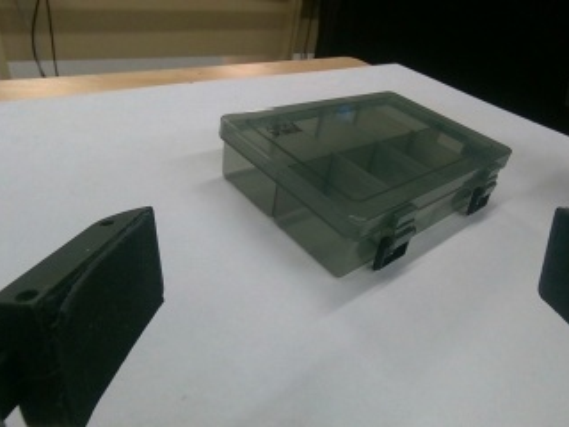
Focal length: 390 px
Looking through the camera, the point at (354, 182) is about 229 mm away.
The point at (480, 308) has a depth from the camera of 221 mm.
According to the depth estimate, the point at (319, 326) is 195 mm from the camera.
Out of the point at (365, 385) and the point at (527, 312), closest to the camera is the point at (365, 385).
